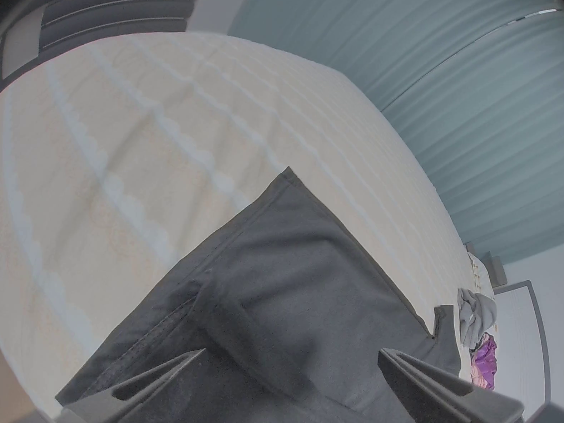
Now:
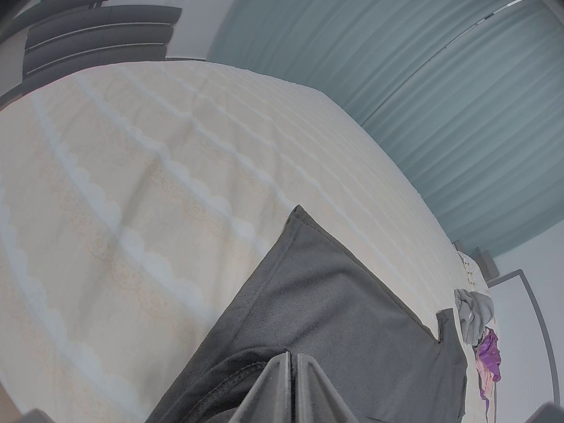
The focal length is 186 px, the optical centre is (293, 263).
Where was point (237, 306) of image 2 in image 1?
[201, 253]
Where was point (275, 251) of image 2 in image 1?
[253, 207]
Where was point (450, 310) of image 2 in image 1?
[450, 307]
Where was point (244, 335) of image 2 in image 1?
[203, 282]
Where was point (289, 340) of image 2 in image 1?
[253, 297]
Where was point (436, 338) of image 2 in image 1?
[430, 332]
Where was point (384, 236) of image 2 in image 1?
[385, 217]
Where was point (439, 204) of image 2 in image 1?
[454, 202]
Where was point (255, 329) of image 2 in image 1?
[215, 279]
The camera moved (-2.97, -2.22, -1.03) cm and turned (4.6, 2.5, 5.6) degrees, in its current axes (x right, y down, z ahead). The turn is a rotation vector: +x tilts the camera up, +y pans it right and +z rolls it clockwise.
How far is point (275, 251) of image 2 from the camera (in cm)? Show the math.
Same point in image 1: (253, 207)
Lens distortion: small
With the camera's turn undone = (253, 207) rotated by (-4.6, -2.5, -5.6) degrees = (241, 227)
Disparity in x = 241 - 275 = -34 px
Pixels from centre = 241 - 293 = -52 px
Depth = (focal length · move right - pixels from centre · move ahead) / disparity = (186 · (-2.97) - (-52) · (-1.03)) / (-34) = (-552.42 - 53.56) / (-34) = -605.98 / (-34) = 17.8 cm
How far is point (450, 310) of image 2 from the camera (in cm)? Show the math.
Same point in image 1: (450, 307)
Lens distortion: too large to triangulate
Depth ≈ 39.2 cm
